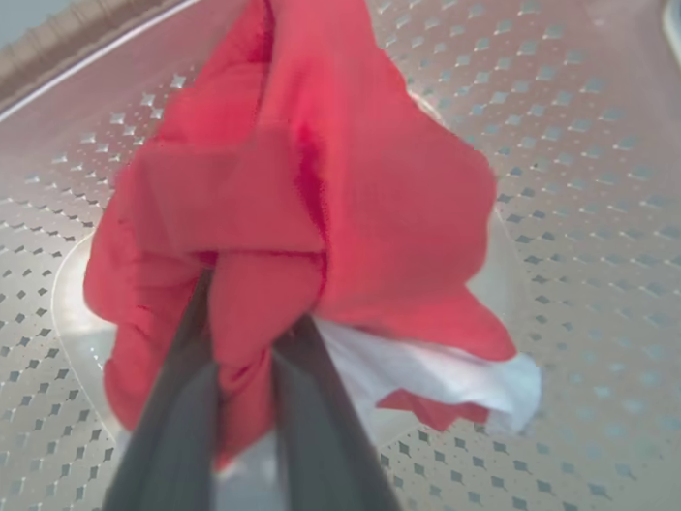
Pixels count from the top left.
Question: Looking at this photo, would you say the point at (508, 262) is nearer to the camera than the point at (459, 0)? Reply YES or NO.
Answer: NO.

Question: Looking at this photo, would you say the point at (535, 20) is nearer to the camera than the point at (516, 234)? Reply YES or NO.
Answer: YES.

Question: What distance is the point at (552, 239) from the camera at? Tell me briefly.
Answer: Estimated at 21.0 cm.

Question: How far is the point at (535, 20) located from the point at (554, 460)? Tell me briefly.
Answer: Around 16.3 cm.

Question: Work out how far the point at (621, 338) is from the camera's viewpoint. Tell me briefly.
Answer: Close to 19.5 cm.

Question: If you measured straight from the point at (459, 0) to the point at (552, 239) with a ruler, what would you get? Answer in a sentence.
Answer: My estimate is 10.2 cm.

